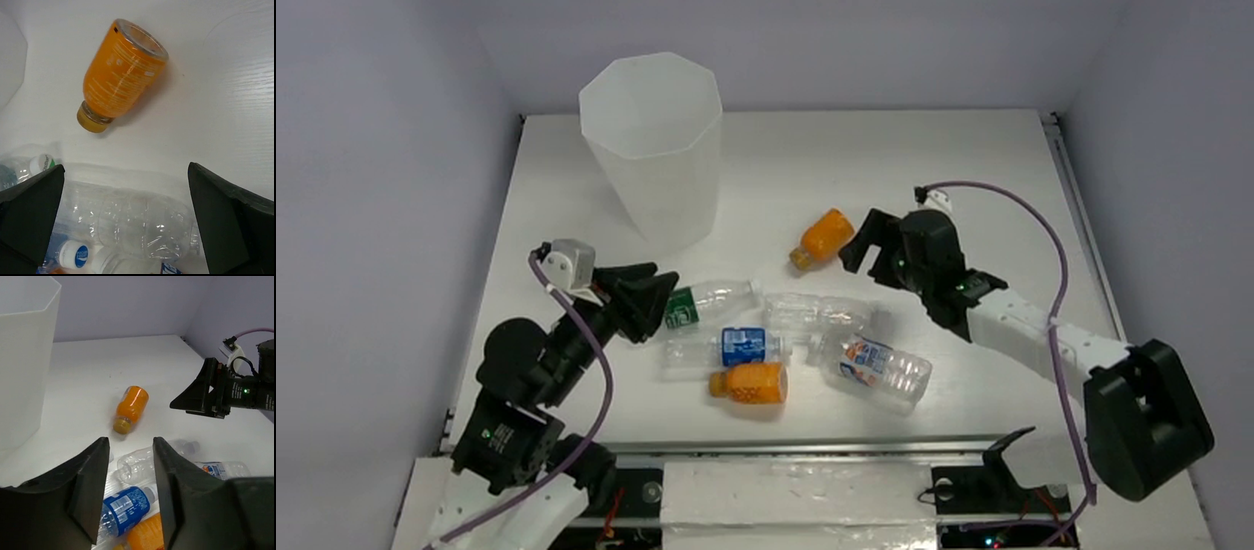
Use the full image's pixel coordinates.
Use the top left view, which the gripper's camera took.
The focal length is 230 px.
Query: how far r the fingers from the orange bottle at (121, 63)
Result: 4.0 inches
